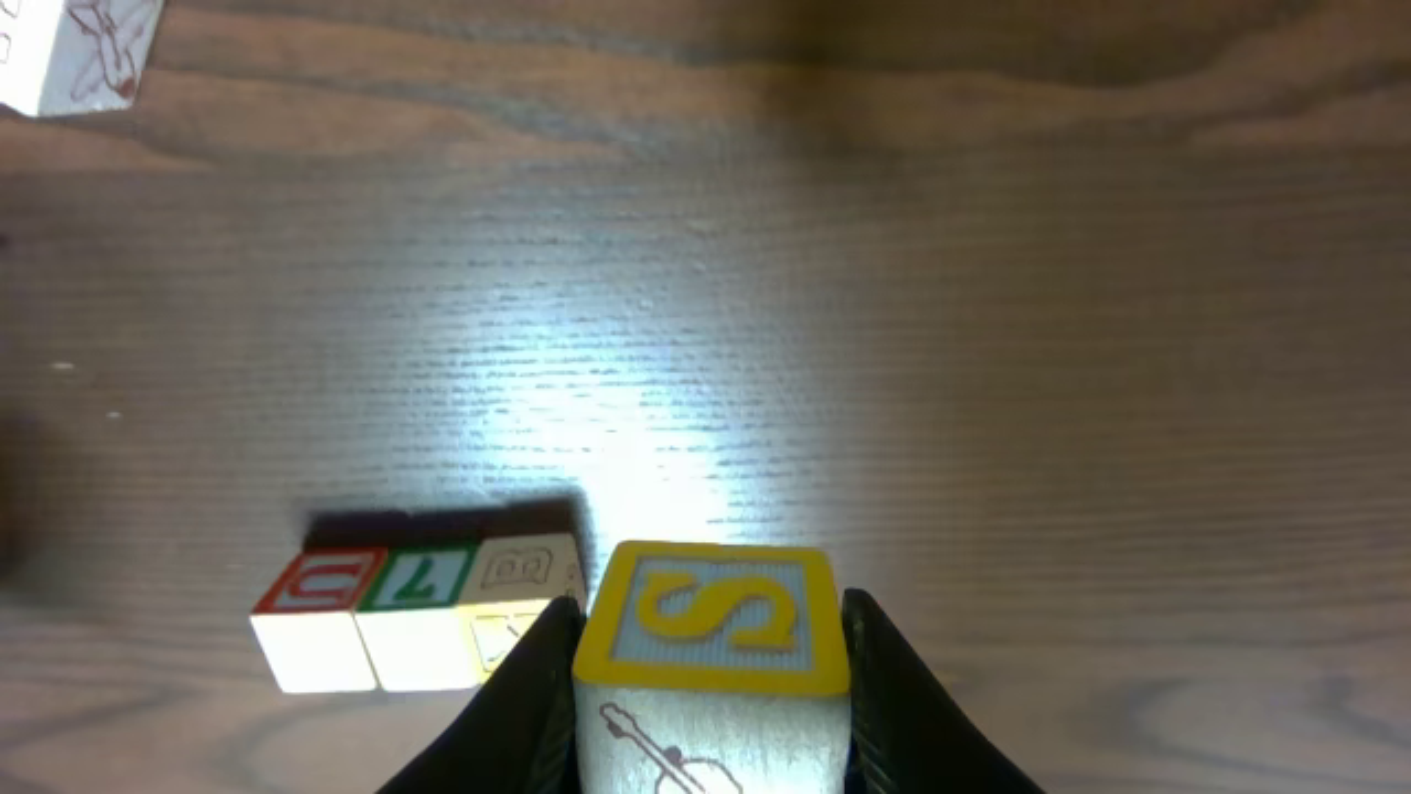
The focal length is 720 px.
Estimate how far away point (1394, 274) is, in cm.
18.6
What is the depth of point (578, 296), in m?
0.19
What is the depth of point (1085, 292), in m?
0.19
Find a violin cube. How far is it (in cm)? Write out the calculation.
Position in the image: (713, 651)
Endpoints: (574, 668), (847, 668)
Size in pixels = 847 − 574 = 273 px
Physical size ≈ 3.0 cm
Distance = focal length × physical size / size in pixels = 720 × 3.0 / 273 = 7.9 cm
